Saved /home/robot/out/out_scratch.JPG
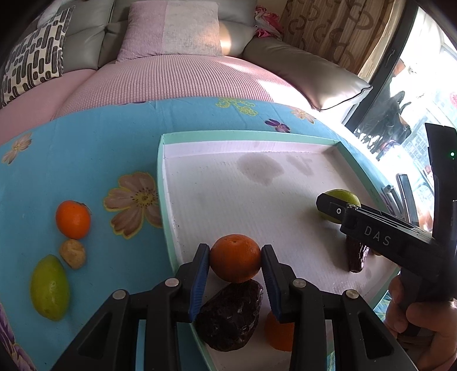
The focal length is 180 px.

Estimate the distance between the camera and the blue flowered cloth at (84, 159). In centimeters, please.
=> approx. 16.4 cm
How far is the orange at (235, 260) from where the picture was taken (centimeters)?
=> approx. 10.3 cm
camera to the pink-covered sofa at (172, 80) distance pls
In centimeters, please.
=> approx. 33.9 cm
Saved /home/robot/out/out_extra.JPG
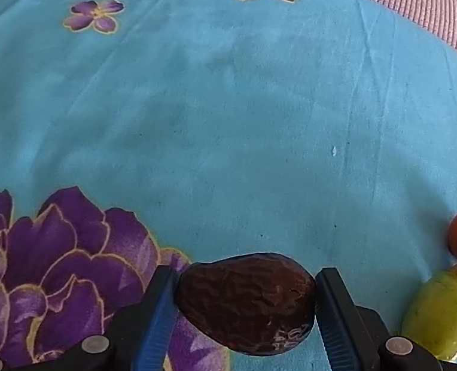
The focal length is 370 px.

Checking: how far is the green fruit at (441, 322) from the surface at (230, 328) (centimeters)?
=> approx. 10.1 cm
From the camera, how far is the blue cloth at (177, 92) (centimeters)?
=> approx. 20.3 cm
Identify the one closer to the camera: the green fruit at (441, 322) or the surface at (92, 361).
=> the surface at (92, 361)
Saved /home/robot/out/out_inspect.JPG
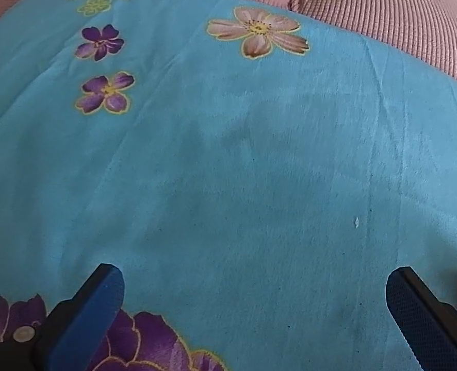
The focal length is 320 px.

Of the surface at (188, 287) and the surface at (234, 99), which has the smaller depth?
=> the surface at (188, 287)
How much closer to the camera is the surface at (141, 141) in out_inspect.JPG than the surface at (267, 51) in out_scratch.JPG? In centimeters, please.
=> 47.0 cm
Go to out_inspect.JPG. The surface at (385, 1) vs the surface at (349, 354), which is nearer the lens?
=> the surface at (349, 354)
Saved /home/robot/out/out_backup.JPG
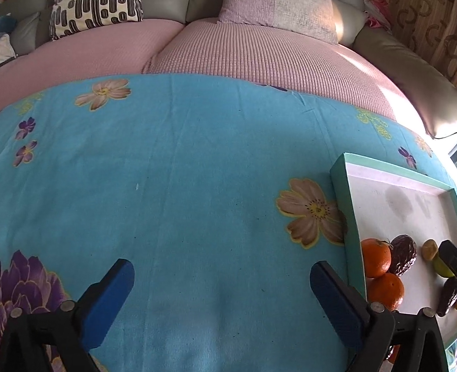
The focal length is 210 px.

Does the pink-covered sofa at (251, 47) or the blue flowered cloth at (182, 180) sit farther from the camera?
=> the pink-covered sofa
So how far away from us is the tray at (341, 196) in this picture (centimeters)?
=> approx. 18.1 cm
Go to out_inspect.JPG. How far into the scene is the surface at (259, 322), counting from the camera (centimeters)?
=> approx. 13.9 cm
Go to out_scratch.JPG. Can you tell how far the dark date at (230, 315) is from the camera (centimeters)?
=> approx. 8.3 cm
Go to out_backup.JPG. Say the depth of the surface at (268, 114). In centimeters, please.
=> approx. 25.3 cm
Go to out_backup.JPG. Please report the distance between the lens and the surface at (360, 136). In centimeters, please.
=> approx. 26.3 cm
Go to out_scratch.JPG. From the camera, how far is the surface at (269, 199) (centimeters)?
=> approx. 18.4 cm
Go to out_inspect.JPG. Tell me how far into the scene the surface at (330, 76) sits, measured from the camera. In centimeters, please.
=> approx. 23.0 cm
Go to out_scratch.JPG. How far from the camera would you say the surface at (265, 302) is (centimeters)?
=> approx. 11.7 cm
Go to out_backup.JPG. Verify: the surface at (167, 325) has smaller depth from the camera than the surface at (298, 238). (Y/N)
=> Y
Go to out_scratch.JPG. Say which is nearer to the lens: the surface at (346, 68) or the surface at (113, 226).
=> the surface at (113, 226)
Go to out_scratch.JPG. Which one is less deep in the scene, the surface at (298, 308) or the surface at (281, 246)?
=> the surface at (298, 308)
